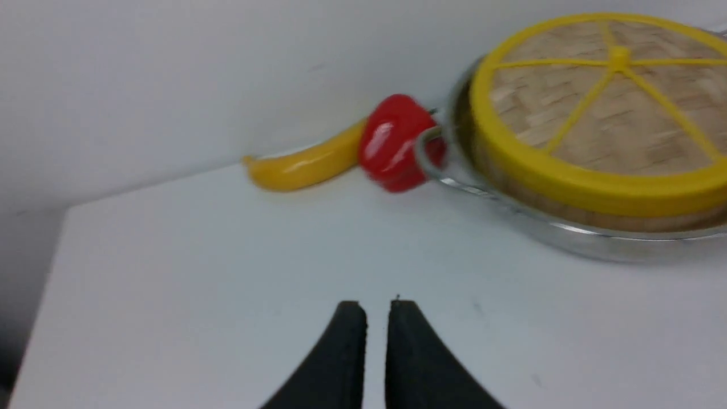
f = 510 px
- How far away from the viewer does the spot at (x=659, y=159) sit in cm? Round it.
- 34 centimeters
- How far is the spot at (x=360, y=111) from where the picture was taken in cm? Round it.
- 54 centimeters
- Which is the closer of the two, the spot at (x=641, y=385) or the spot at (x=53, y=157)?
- The spot at (x=641, y=385)
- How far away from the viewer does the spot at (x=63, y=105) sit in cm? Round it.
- 48 centimeters
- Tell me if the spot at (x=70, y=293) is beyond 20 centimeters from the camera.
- Yes
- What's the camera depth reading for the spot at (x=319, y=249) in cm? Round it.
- 47 centimeters
